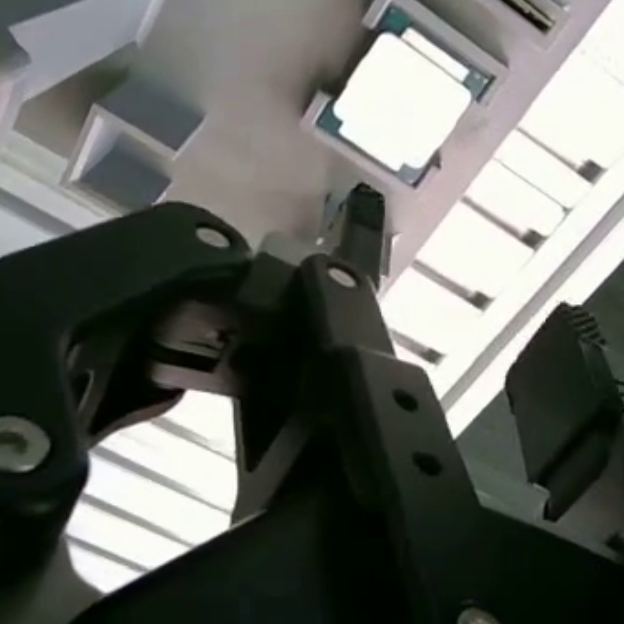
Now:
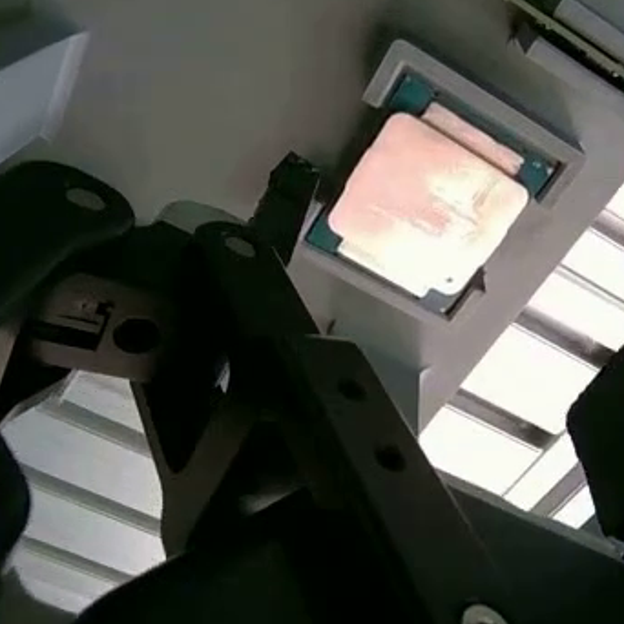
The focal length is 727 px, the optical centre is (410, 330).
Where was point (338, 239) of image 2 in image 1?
[339, 123]
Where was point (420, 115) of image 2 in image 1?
[400, 36]
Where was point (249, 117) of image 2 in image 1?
[282, 34]
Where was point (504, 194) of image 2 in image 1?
[454, 95]
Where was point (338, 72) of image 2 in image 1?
[345, 5]
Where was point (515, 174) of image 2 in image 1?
[462, 81]
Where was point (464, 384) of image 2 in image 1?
[424, 251]
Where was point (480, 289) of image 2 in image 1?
[437, 166]
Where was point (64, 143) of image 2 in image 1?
[150, 46]
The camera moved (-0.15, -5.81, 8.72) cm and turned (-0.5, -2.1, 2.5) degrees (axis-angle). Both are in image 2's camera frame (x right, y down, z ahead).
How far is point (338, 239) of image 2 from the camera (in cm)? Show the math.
Match in image 1: (339, 123)
Lens distortion: small
With the camera's turn undone = (339, 123) rotated by (0.5, 2.1, -2.5) degrees = (357, 120)
Parallax in y = 120 − 239 = -119 px
Pixels from centre = 120 − 330 = -210 px
Depth = (focal length × move down − pixels from centre × move ahead) ÷ parallax = (727 × (-5.81) − (-210) × 8.72) ÷ (-119) = (-4223.87 − (-1831.2)) ÷ (-119) = -2392.67 ÷ (-119) = 20.1 cm
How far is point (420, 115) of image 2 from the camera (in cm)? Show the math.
Match in image 1: (400, 36)
Lens distortion: small
With the camera's turn undone = (400, 36) rotated by (0.5, 2.1, -2.5) degrees = (414, 29)
Parallax in y = 29 − 115 = -86 px
Pixels from centre = 29 − 330 = -301 px
Depth = (focal length × move down − pixels from centre × move ahead) ÷ parallax = (727 × (-5.81) − (-301) × 8.72) ÷ (-86) = (-4223.87 − (-2624.72)) ÷ (-86) = -1599.15 ÷ (-86) = 18.6 cm
